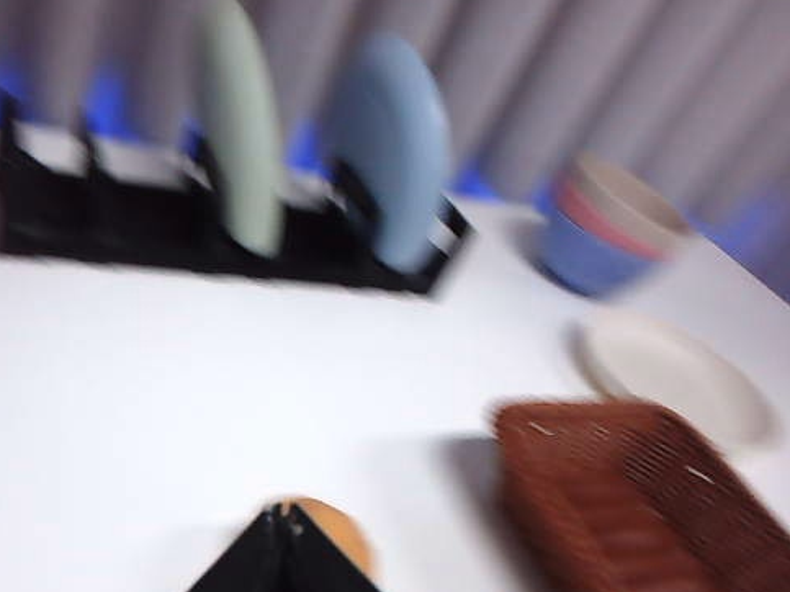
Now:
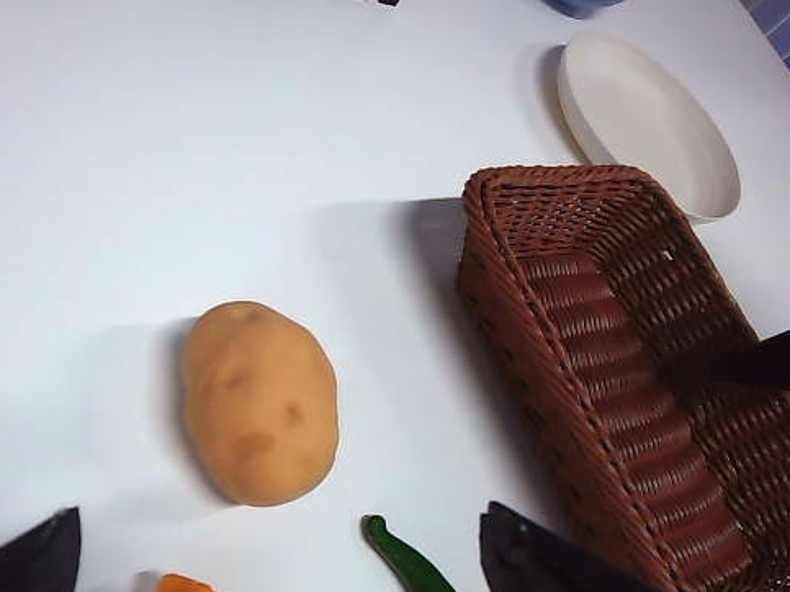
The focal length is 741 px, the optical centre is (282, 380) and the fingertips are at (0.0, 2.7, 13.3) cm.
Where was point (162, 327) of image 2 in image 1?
[223, 524]
